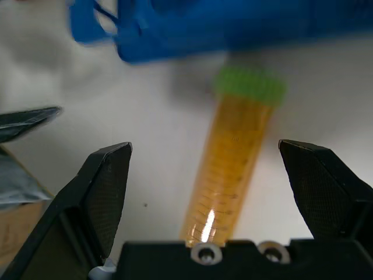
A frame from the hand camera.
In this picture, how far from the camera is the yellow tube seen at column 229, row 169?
11.7 centimetres
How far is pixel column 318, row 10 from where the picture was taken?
9.9 centimetres
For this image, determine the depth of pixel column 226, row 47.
12.6 centimetres
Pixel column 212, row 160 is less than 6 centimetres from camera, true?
no
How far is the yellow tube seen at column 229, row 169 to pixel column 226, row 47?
6.6 centimetres
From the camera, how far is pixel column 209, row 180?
12.3 centimetres
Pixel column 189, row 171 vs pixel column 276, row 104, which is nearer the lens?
pixel column 276, row 104
